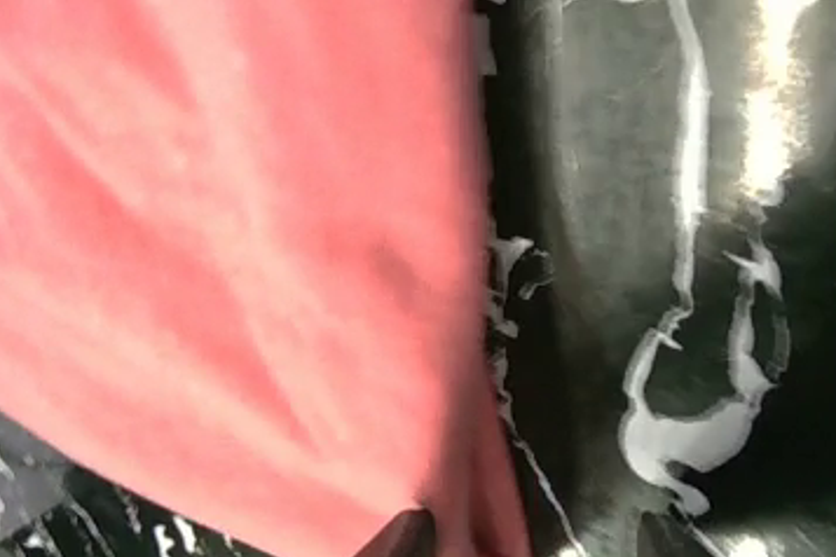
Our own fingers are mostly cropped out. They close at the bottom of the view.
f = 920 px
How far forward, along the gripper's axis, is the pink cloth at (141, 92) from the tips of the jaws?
6cm
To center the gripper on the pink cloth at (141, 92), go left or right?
Left
